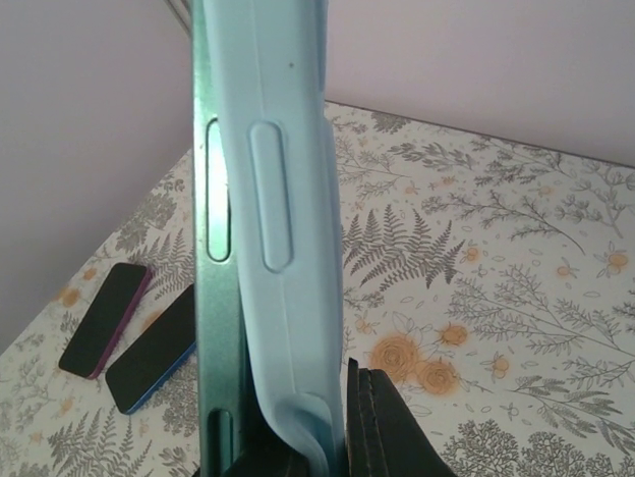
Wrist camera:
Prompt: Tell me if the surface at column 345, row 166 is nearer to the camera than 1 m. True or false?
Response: true

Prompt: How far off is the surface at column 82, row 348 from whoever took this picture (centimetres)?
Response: 53.4 cm

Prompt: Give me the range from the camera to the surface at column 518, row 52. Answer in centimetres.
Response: 37.9 cm

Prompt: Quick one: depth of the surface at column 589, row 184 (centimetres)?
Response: 39.7 cm

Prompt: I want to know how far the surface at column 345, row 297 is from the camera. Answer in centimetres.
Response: 43.6 cm

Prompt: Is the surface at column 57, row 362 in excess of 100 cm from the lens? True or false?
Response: false

